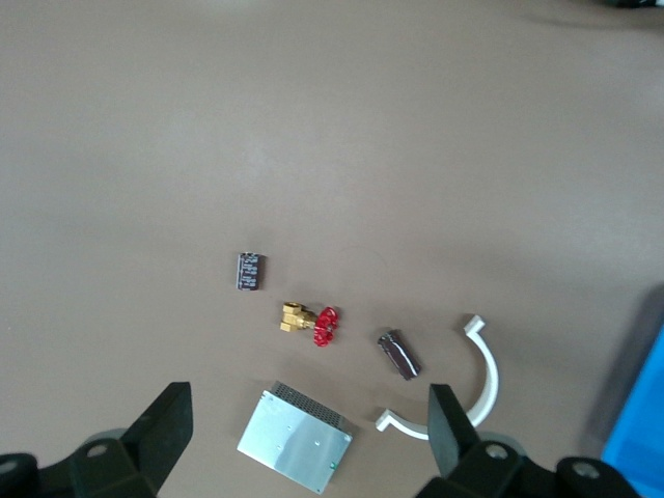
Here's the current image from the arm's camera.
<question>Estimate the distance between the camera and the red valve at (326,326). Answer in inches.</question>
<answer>Approximately 20 inches</answer>
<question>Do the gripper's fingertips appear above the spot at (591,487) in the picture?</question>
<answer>Yes</answer>
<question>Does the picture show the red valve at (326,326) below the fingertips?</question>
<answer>No</answer>
